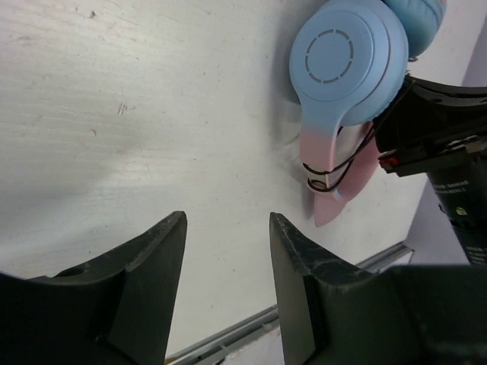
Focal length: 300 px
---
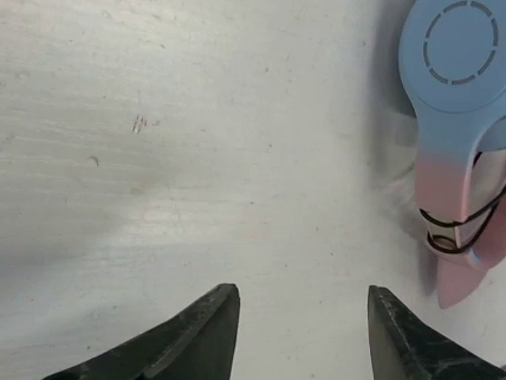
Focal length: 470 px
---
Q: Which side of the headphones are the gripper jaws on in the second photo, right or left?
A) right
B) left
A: B) left
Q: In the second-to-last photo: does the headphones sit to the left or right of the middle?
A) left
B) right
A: B) right
